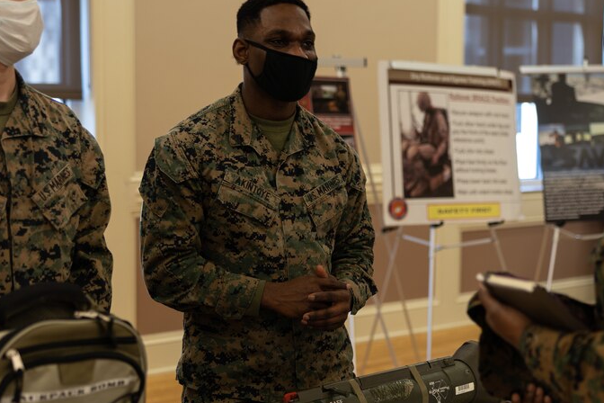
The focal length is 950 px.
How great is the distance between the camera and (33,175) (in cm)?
180

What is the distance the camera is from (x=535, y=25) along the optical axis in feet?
21.8

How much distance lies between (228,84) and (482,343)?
13.1 ft

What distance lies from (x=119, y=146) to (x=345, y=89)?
118 centimetres

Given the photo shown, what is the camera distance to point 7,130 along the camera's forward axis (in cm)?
179

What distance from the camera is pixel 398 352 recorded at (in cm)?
559

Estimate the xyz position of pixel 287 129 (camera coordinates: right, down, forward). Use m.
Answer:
(-0.03, -0.17, 2.23)

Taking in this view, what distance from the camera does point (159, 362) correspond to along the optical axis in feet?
16.4

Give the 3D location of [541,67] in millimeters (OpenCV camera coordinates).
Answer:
(1417, -795, 5613)

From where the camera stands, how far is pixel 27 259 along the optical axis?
5.84 ft

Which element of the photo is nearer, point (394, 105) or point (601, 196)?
point (394, 105)

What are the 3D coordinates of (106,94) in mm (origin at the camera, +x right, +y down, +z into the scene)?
(-964, -530, 4731)

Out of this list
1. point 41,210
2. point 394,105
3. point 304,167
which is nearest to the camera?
point 41,210

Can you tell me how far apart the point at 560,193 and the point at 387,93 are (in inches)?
68.3

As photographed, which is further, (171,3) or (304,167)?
(171,3)

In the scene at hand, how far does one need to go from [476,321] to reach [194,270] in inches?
34.4

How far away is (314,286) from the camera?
6.77 ft

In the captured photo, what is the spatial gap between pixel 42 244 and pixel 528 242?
5289 millimetres

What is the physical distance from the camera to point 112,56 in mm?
4735

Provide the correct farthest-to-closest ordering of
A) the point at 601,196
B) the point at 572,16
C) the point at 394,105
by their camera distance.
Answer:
1. the point at 572,16
2. the point at 601,196
3. the point at 394,105

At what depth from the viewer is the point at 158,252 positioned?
205cm

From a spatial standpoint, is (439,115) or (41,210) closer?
(41,210)

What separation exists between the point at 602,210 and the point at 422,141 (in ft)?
6.03
